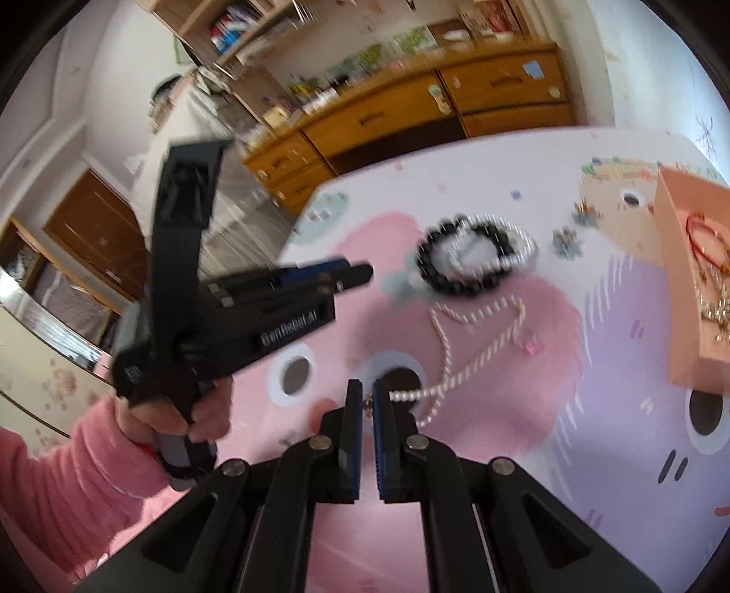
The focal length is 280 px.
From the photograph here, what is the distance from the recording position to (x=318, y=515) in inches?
7.06

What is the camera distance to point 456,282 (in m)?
0.213

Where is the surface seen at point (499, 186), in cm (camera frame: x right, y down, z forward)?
(14.4, -13.8, 25.4)

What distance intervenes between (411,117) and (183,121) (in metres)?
1.082

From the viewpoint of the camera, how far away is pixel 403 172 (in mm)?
361

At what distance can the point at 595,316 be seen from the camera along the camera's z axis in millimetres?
147

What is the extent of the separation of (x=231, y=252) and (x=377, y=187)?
1308mm

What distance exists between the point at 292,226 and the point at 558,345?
1329 millimetres

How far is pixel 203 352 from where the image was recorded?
101 mm

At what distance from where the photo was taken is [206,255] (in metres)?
1.471

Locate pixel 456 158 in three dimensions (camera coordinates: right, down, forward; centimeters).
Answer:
(12.0, -20.9, 31.8)

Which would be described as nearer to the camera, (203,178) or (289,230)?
(203,178)

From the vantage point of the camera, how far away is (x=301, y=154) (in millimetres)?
882

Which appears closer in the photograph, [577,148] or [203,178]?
[203,178]

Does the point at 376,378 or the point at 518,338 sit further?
the point at 376,378

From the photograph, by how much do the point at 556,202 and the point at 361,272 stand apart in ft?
0.659

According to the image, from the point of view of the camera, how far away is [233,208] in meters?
1.092

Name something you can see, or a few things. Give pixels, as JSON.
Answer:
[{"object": "pearl necklace", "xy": [445, 356]}]
